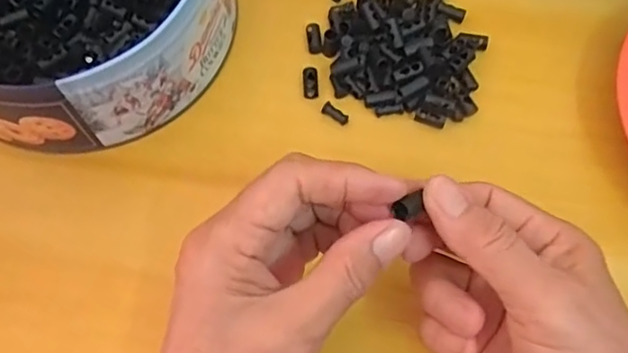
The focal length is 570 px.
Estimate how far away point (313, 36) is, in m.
0.358
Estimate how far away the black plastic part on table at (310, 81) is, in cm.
34.9
